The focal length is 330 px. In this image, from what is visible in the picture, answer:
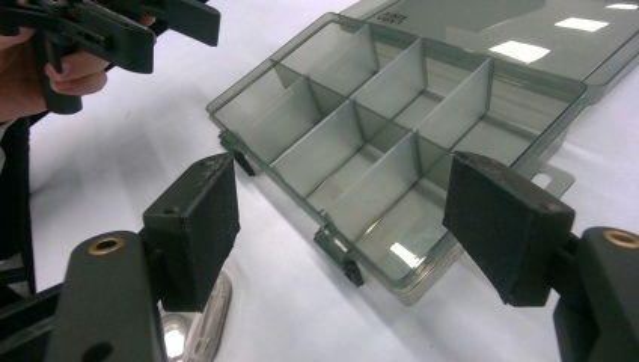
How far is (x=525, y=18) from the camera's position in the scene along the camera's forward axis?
247 mm

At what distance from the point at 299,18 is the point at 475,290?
0.333 m

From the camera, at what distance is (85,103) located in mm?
435

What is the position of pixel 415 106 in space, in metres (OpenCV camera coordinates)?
(0.068, -0.053, 0.232)

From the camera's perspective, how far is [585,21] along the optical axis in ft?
0.740

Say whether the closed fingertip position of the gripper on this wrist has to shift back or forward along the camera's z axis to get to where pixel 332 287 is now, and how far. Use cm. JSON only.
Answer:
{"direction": "forward", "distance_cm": 6.5}

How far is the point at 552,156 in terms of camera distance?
7.08 inches

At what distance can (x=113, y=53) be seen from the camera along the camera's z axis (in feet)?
0.558

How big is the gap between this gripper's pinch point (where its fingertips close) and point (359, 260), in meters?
0.042

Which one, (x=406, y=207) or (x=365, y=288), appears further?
(x=406, y=207)

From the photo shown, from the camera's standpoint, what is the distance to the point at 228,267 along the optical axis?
0.208 m

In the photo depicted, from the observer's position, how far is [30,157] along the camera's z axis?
400mm

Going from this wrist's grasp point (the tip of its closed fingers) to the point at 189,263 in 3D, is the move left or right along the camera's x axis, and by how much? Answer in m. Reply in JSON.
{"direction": "left", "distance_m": 0.036}

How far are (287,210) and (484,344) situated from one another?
5.16 inches

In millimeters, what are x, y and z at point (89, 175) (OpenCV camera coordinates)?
(-230, -5, 327)

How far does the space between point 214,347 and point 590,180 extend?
0.215m

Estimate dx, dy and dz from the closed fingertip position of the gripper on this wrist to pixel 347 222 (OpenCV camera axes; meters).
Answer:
(0.006, 0.015, 0.060)

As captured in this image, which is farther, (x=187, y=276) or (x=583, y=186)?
(x=583, y=186)

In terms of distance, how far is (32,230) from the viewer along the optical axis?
30.6 centimetres

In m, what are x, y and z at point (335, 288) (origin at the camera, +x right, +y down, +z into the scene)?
(0.009, 0.058, 0.176)

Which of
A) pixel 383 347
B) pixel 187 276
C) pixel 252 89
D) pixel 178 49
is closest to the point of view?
pixel 187 276

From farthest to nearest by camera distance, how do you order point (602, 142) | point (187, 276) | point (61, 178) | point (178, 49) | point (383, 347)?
1. point (178, 49)
2. point (61, 178)
3. point (602, 142)
4. point (383, 347)
5. point (187, 276)

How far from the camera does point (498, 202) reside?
76 mm

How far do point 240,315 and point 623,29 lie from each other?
0.299m

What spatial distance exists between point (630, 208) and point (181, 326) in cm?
23.0

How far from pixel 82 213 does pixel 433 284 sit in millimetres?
304

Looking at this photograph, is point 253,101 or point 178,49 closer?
point 253,101
